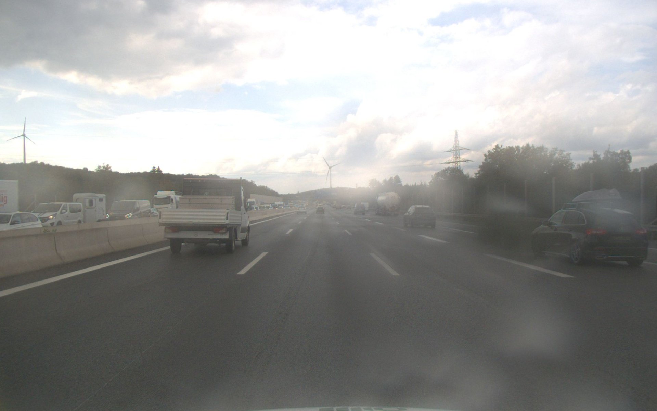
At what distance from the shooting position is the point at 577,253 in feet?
50.3

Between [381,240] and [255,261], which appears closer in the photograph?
[255,261]

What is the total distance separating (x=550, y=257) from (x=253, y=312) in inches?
468

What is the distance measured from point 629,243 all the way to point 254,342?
36.0 ft

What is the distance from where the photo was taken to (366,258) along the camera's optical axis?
53.0ft

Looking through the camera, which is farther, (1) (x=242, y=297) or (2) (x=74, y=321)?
(1) (x=242, y=297)

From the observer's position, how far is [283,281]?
11166 millimetres

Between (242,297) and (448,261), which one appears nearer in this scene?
(242,297)

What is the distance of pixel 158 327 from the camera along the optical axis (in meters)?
6.77

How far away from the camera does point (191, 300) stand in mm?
8713

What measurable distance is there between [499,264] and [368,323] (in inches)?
319

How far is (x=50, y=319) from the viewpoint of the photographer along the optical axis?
286 inches

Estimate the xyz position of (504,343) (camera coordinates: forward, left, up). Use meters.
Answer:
(6.13, -1.89, -1.49)

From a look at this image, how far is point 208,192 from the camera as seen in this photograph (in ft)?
56.7

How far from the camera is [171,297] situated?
887 centimetres

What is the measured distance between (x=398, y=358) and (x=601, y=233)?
403 inches

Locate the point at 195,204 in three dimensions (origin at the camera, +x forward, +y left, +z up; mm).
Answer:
(16605, 4143, -65)

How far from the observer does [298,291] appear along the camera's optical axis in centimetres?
970

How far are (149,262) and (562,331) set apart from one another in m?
11.1

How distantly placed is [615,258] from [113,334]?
11946 millimetres

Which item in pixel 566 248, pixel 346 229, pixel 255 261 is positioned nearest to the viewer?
pixel 255 261

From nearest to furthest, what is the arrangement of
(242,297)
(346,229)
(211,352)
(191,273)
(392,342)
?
(211,352) < (392,342) < (242,297) < (191,273) < (346,229)

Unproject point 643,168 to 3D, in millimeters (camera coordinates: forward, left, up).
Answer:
(35670, -20002, 2086)
